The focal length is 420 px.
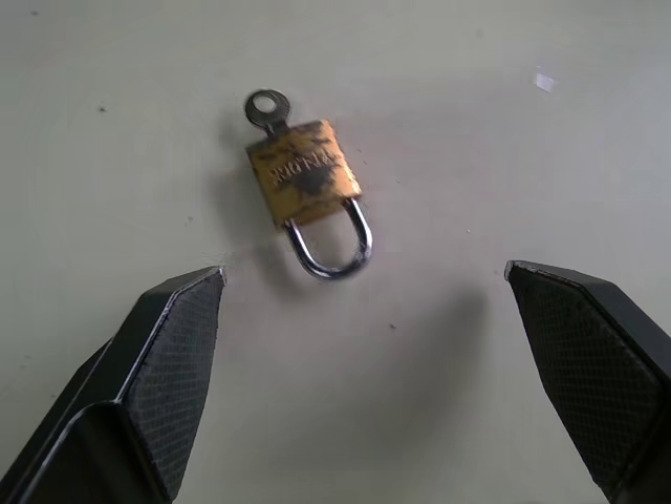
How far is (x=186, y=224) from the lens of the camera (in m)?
0.11

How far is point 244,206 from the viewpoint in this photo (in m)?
0.11

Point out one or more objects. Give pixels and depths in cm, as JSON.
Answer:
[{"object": "silvery key", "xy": [267, 105], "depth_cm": 11.6}, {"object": "small brass padlock", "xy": [305, 173], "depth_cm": 10.2}]

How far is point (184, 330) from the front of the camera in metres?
0.08

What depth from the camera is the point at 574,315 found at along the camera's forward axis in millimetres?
74

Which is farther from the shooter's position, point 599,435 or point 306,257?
point 306,257

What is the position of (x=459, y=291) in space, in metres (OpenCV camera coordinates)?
(0.034, 0.010, 0.109)

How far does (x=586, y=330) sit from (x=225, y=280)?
0.258ft

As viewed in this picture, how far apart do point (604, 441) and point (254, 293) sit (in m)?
0.08

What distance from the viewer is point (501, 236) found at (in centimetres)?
11.4

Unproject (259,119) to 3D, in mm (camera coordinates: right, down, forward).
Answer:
(-19, -37, 114)

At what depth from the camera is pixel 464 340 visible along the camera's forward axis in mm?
106

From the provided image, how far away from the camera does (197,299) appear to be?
0.08 m

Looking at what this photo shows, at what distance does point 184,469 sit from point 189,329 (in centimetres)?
2.5

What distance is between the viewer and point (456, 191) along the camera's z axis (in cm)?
11.7

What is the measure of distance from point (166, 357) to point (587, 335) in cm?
7.1

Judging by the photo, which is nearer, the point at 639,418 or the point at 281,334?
the point at 639,418
